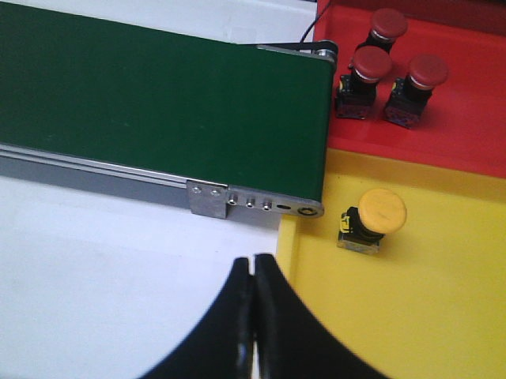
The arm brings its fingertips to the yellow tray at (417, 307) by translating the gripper 14.2 cm to the right, 15.5 cm down and 18.7 cm forward.
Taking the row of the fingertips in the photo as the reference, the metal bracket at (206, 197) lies above it.
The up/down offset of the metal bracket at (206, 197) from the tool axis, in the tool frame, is 5.8 cm down.
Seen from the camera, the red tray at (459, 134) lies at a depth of 43.3 cm.
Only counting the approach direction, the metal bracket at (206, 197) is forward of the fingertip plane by 20.6 cm.
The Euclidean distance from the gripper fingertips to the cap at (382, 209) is 21.0 cm.
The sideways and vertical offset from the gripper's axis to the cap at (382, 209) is 9.8 cm to the right and 5.6 cm down.
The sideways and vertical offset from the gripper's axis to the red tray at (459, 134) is 22.5 cm to the right and 3.4 cm down.
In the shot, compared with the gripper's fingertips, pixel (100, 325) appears lower.
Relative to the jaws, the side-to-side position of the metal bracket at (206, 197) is 4.2 cm to the left.
